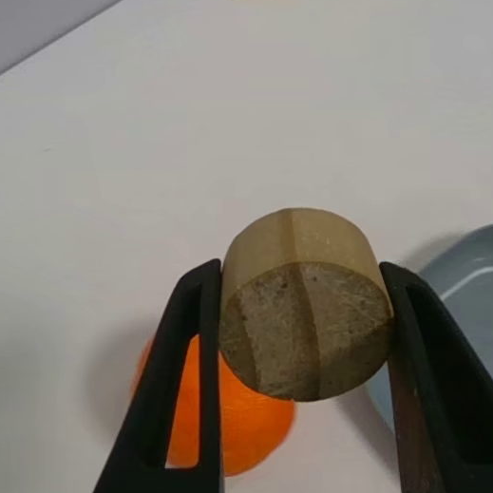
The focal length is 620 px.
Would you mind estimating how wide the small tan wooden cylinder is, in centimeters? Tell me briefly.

Roughly 3 cm.

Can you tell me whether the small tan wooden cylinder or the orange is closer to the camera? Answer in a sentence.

That's the small tan wooden cylinder.

